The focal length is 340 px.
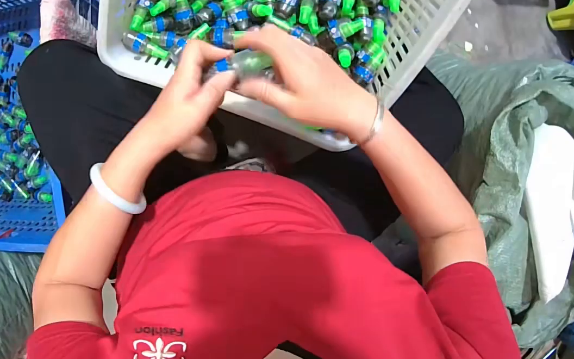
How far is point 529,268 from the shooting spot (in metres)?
0.42

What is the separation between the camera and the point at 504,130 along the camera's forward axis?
0.40 metres

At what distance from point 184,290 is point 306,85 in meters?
0.21

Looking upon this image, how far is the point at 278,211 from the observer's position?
37.6 centimetres

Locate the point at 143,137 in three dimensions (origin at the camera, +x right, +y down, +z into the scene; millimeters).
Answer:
(-138, -41, 301)

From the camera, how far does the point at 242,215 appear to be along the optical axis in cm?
36.4

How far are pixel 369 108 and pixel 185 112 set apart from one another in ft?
0.59

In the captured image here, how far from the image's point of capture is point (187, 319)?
9.06 inches

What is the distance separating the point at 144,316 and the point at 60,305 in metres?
0.14

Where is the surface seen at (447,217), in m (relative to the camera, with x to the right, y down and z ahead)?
(0.189, 0.044, 0.356)

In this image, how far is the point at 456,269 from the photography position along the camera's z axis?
307mm

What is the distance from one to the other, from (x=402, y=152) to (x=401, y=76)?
15.0 cm

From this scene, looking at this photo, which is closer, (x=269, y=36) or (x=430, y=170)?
(x=269, y=36)

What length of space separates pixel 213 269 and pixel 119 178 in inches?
5.43

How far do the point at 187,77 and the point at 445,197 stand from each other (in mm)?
308

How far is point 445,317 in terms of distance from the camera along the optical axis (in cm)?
25.3

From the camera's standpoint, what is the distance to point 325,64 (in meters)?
0.31

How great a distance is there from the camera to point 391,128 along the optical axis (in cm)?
33.5

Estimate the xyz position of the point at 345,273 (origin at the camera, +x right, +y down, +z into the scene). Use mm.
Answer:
(51, 79, 273)
